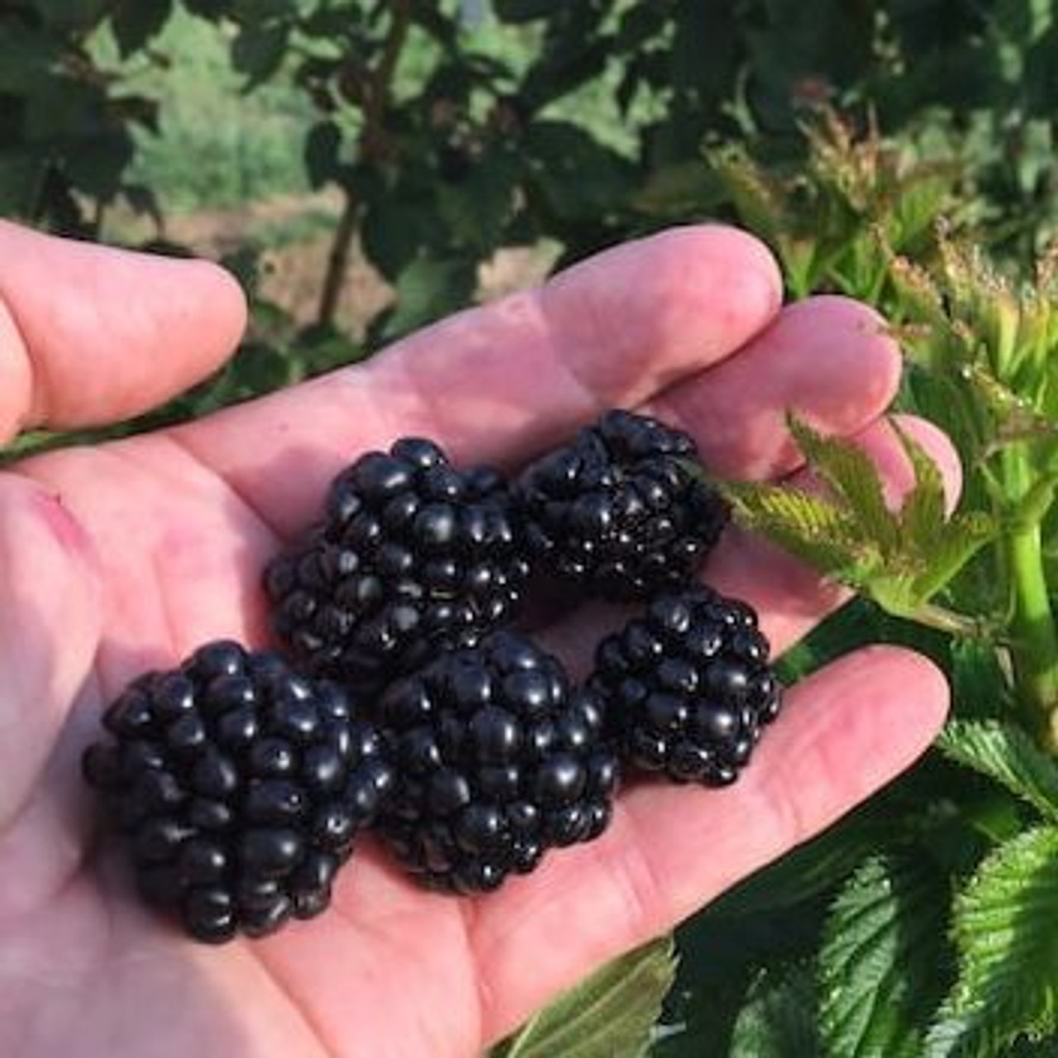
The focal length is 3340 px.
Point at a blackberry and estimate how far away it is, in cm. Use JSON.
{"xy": [237, 788], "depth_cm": 32.8}
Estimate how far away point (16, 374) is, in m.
0.34
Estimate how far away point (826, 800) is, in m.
0.34
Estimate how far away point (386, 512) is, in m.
0.35
